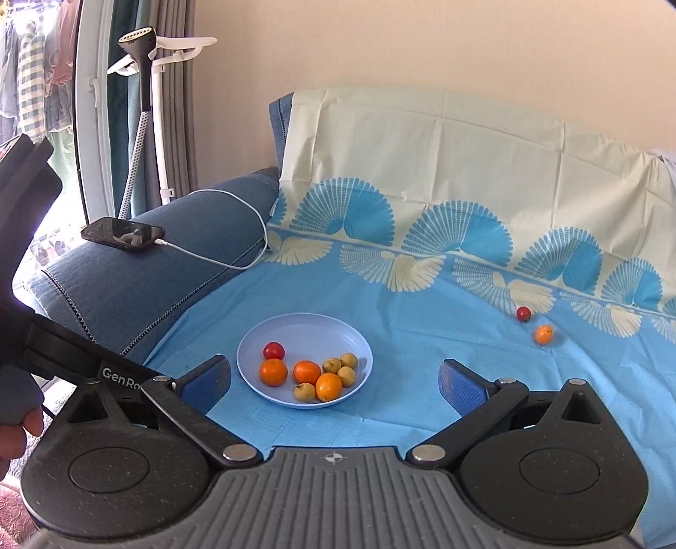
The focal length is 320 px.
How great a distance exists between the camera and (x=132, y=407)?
0.075 meters

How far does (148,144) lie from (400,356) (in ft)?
2.987

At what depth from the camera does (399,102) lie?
67.7 centimetres

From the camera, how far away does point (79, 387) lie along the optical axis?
0.069 meters

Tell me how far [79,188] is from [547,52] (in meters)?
1.561

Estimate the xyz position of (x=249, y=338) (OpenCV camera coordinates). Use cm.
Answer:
(-13.1, 9.5, 45.6)

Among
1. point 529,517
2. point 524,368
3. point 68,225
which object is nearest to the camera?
point 529,517

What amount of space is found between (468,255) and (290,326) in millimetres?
426

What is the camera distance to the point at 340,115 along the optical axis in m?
0.717

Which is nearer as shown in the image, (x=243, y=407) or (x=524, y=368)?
(x=243, y=407)

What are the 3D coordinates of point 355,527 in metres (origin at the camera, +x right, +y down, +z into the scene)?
(0.003, 0.038, 0.037)

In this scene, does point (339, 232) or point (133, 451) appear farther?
point (339, 232)

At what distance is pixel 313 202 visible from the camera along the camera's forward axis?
2.542ft

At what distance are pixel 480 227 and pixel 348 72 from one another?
22.22 inches

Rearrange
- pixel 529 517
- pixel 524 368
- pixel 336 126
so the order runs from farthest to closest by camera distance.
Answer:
pixel 336 126
pixel 524 368
pixel 529 517

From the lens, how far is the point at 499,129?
629 millimetres

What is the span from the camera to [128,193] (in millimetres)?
735

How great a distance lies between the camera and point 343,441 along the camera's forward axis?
33.4cm

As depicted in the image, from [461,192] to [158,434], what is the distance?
0.749 m

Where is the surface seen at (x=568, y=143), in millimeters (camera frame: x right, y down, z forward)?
(557, -323, 581)

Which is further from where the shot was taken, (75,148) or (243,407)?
(75,148)

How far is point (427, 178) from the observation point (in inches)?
27.79

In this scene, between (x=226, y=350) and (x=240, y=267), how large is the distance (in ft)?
0.790
